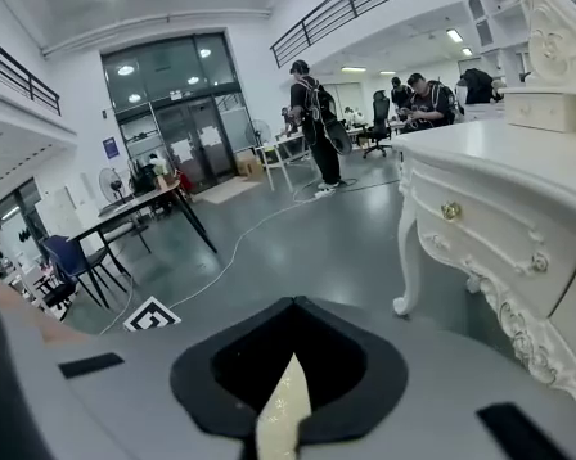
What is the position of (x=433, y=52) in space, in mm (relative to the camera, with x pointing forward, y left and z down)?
(2731, -3405, -4020)

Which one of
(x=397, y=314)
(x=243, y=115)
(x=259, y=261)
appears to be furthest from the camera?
(x=243, y=115)

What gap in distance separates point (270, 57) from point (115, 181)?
17.310 feet

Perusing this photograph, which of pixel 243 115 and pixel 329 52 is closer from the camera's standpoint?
pixel 329 52

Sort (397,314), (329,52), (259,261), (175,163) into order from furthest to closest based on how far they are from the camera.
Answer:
1. (175,163)
2. (329,52)
3. (259,261)
4. (397,314)

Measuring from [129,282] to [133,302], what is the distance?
462 millimetres

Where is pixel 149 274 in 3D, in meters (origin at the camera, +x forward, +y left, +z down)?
(1.831, 1.453, 0.498)

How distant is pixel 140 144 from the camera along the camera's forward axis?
3.697m

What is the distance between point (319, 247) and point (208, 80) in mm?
5329

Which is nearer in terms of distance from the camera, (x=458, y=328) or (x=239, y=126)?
(x=458, y=328)

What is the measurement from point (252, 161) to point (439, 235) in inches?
190.26

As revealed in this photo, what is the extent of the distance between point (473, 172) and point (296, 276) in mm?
1153

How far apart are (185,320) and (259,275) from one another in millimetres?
578

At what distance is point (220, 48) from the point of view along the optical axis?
387.5cm

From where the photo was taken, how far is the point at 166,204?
390.7cm

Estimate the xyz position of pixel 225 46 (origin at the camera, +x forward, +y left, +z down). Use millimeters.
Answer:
(3925, 1800, -5021)

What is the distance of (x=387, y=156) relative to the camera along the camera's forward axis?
298.1cm

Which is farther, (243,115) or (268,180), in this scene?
(243,115)

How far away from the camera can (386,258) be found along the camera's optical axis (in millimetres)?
1123

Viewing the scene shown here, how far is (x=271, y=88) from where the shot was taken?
4.729 meters

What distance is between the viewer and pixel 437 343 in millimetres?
610

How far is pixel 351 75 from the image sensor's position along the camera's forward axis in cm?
453.6

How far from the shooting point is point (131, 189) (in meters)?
3.734
